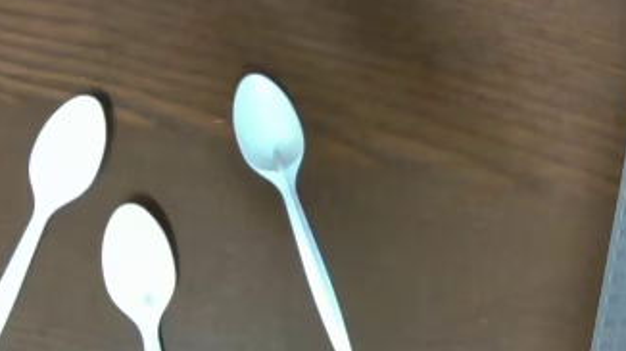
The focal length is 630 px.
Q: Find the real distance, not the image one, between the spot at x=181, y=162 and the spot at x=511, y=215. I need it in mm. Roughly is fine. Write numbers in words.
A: One hundred ninety-nine millimetres.
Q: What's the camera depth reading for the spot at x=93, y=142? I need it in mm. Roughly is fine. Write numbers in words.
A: Three hundred fifty-seven millimetres.
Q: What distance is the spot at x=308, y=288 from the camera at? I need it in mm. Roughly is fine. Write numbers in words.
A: Three hundred fifty-four millimetres.
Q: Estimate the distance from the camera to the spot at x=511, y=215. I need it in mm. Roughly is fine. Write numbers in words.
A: Three hundred seventy-two millimetres.
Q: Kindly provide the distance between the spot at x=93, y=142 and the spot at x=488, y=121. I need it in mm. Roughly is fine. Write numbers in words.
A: Two hundred thirty-four millimetres.
